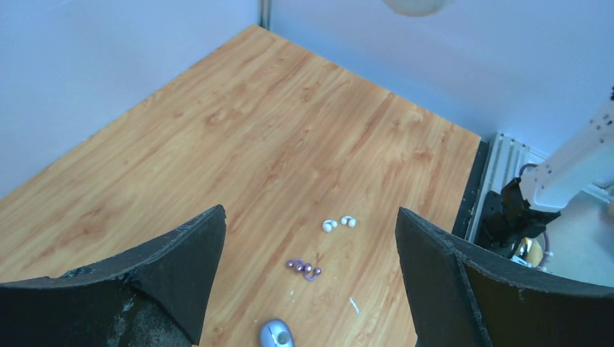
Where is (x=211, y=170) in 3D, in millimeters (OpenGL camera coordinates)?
(-199, 12, -613)

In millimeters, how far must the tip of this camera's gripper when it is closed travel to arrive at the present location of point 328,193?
482

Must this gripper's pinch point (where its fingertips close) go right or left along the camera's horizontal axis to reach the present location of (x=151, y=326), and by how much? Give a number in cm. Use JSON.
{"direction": "left", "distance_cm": 4.0}

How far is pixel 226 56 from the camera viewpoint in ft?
2.653

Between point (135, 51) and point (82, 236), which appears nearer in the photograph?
point (82, 236)

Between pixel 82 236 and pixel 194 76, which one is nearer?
pixel 82 236

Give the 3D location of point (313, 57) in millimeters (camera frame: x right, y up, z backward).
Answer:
(3, 330, -866)

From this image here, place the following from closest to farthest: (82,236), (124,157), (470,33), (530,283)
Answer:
(530,283) → (82,236) → (124,157) → (470,33)

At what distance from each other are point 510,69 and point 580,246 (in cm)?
41.1

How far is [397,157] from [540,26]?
0.382 metres

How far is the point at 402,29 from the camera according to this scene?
0.757 m

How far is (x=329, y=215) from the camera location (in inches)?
23.70

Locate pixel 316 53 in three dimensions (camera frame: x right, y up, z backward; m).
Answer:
(0.012, 0.365, -0.923)

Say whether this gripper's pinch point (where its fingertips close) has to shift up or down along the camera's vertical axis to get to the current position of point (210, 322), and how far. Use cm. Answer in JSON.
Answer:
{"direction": "down", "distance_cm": 20.3}

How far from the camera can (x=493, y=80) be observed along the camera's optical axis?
2.422 feet

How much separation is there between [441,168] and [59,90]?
2.477 ft

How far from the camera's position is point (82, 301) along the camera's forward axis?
56 mm

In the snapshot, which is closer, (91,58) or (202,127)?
(91,58)

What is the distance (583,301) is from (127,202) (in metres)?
0.624

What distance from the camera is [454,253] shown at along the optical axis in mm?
91

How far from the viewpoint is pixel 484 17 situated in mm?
657

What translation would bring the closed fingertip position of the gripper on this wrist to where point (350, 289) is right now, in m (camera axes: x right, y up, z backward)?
(0.066, -0.175, -0.381)

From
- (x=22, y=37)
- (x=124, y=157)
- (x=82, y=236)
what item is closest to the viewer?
(x=22, y=37)

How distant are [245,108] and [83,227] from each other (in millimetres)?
390

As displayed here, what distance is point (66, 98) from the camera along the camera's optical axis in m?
0.532

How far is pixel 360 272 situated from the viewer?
55.0 cm

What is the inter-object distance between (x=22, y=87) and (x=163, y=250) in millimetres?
564
